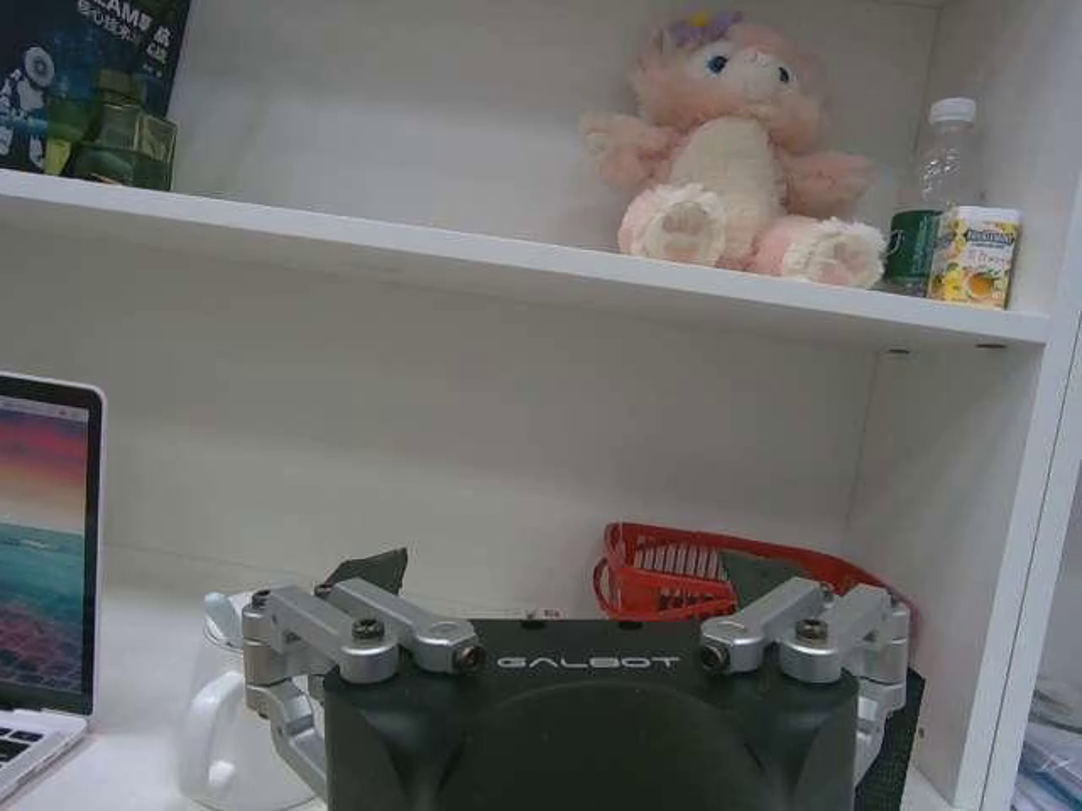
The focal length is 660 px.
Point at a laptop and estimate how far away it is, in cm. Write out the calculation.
Location: (51, 418)
Edge pixels: (52, 381), (52, 762)
Size in pixels = 762 - 381 = 381 px
Actual size: about 21.5 cm
Depth = focal length * actual size / size in pixels = 660 * 21.5 / 381 = 37.2 cm
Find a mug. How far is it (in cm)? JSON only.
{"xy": [234, 769], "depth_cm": 34.8}
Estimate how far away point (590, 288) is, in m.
0.496
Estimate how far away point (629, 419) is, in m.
0.691
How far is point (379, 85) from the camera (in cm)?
67.9
